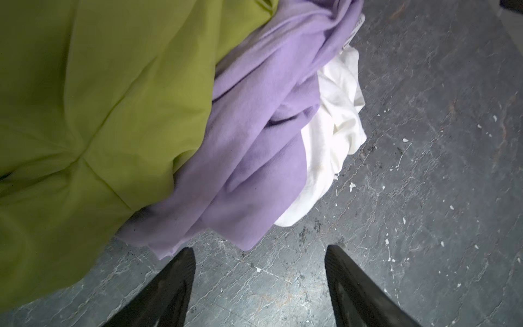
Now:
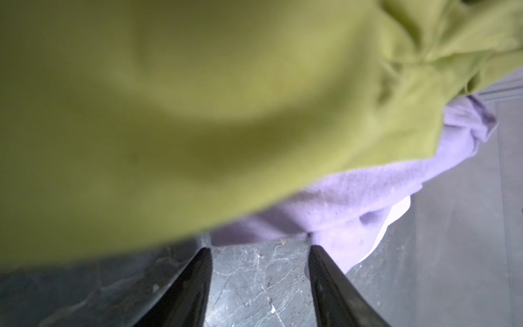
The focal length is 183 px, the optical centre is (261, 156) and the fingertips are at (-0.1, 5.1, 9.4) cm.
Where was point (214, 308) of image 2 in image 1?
[197, 286]
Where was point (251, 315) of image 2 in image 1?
[236, 279]
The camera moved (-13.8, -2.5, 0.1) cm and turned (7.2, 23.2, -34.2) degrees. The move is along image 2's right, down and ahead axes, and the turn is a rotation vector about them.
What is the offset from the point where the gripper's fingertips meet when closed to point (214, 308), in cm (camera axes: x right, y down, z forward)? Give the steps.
In image 1: (197, 286)
Lens distortion: small
Corrected for the turn = (197, 286) rotated by (-7.2, -23.2, 34.2) degrees = (-39, 267)
Disparity in x = -39 − 214 = -253 px
Pixels from centre = -39 − 261 = -300 px
Depth = (focal length × move right − pixels from centre × move ahead) / disparity = (183 × (-13.8) − (-300) × 0.1) / (-253) = (-2525.4 − (-30)) / (-253) = -2495.4 / (-253) = 9.9 cm
Right of the camera ≈ -2.5 cm
Down from the camera ≈ 7.7 cm
Offset = (right, down, depth) − fingertips = (-2.5, 7.7, 9.9) − (-0.1, 5.1, 9.4) = (-2.4, 2.6, 0.5) cm
Between the fingers? no
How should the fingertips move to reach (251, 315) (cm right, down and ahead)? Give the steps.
In image 1: (236, 279)
Lens distortion: small
Corrected for the turn = (236, 279) rotated by (-7.2, -23.2, 34.2) degrees = (41, 278)
Disparity in x = 41 − 251 = -210 px
Pixels from centre = 41 − 261 = -220 px
Depth = (focal length × move right − pixels from centre × move ahead) / disparity = (183 × (-13.8) − (-220) × 0.1) / (-210) = (-2525.4 − (-22)) / (-210) = -2503.4 / (-210) = 11.9 cm
Right of the camera ≈ -0.7 cm
Down from the camera ≈ 9.7 cm
Offset = (right, down, depth) − fingertips = (-0.7, 9.7, 11.9) − (-0.1, 5.1, 9.4) = (-0.6, 4.6, 2.5) cm
Between the fingers? no
